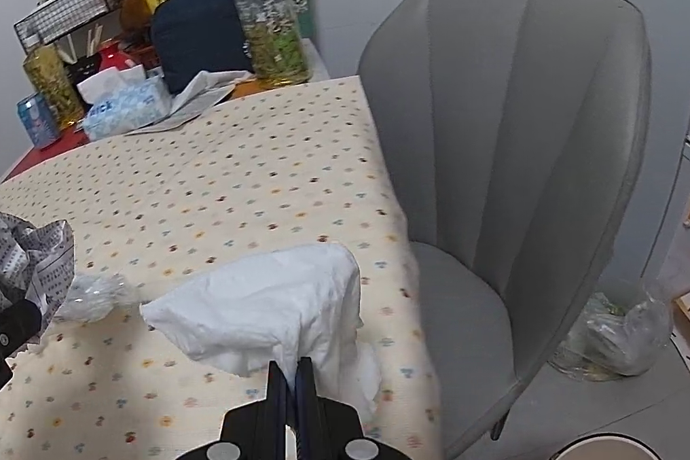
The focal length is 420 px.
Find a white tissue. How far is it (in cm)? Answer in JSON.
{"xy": [282, 307], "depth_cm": 12.9}
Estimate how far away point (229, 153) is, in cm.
47.5
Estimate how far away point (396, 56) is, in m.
0.586
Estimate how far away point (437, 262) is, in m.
0.679
